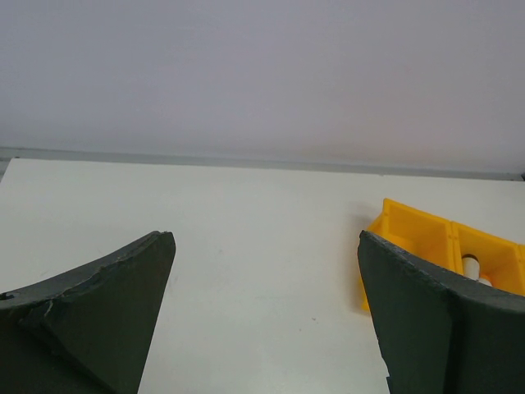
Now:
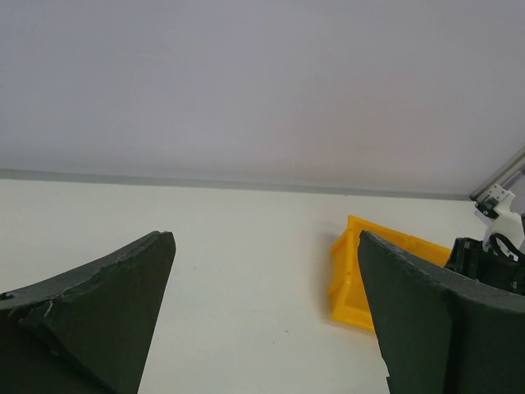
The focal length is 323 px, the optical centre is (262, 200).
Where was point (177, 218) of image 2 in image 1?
[204, 199]
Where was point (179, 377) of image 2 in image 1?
[203, 361]
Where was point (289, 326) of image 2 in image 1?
[317, 314]
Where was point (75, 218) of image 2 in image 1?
[104, 198]
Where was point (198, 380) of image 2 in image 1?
[222, 365]
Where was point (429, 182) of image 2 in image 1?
[478, 161]
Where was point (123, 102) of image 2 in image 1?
[147, 78]
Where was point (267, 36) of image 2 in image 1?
[299, 0]
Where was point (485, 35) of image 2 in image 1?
out of view
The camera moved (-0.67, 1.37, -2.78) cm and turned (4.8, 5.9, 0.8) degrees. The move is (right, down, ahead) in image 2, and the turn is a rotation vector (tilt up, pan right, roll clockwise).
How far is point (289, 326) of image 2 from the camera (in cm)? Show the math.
Match in image 1: (317, 314)
Lens distortion: small
Corrected for the turn = (317, 314) rotated by (-4.8, -5.9, -0.8) degrees = (286, 343)
Disparity in y = 343 - 326 = 17 px
Pixels from centre = 343 - 200 = 143 px
Depth = (focal length * move down - pixels from centre * move ahead) / disparity = (323 * 1.37 - 143 * (-2.78)) / 17 = (442.51 - (-397.54)) / 17 = 840.05 / 17 = 49.4 cm
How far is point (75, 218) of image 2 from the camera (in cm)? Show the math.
Match in image 1: (104, 198)
Lens distortion: small
Corrected for the turn = (104, 198) rotated by (-4.8, -5.9, -0.8) degrees = (60, 228)
Disparity in x = 60 - 75 = -15 px
Pixels from centre = 60 - 262 = -202 px
Depth = (focal length * move right - pixels from centre * move ahead) / disparity = (323 * (-0.67) - (-202) * (-2.78)) / (-15) = (-216.41 - 561.56) / (-15) = -777.97 / (-15) = 51.9 cm
